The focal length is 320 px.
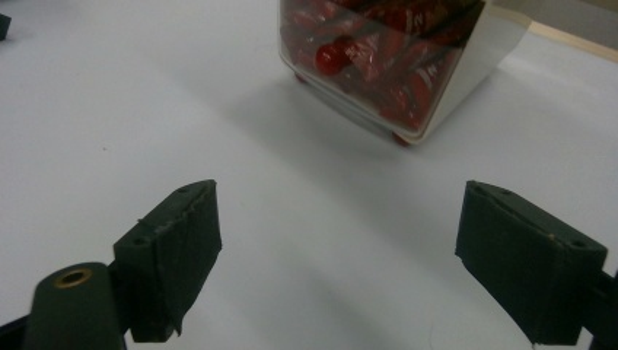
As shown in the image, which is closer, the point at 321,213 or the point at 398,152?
the point at 321,213

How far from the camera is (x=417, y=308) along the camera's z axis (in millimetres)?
152

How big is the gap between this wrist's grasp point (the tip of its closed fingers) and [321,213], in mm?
69

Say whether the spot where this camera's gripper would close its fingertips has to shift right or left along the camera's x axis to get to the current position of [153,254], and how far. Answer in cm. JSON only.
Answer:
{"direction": "left", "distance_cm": 4.0}

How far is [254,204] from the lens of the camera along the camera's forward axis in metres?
0.181

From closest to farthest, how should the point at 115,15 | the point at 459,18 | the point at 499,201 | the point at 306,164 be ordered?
1. the point at 499,201
2. the point at 459,18
3. the point at 306,164
4. the point at 115,15

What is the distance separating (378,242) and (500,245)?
0.096 m

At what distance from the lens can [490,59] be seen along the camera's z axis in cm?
20.9

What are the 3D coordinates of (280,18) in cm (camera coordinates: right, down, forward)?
(-1.8, -10.2, 20.6)

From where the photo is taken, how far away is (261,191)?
18.7cm

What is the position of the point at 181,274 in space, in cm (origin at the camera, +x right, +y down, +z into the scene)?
(-2.9, 2.3, 7.2)

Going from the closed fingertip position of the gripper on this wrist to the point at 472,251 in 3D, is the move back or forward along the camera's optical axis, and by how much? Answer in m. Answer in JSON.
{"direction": "back", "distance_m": 0.026}

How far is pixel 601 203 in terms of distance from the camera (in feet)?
0.638

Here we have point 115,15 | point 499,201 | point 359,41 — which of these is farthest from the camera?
point 115,15

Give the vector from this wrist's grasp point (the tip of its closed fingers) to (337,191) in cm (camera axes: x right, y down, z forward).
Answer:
(0.8, 0.4, 7.7)

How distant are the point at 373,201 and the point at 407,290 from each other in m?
0.052

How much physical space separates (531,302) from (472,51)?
0.132 meters

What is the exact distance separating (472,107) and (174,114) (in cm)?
22.2

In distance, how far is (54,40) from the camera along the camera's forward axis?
273mm

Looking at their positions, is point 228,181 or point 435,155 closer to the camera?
point 228,181

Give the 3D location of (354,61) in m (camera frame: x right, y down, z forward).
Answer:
(0.027, -0.066, 0.185)

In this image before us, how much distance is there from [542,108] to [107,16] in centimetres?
39.2

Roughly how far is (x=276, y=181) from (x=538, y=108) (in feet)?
0.703

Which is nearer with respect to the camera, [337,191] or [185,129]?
[337,191]

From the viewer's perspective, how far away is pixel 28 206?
0.173 metres

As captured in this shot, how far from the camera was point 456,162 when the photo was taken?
20.8cm

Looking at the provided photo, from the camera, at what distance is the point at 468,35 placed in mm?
139
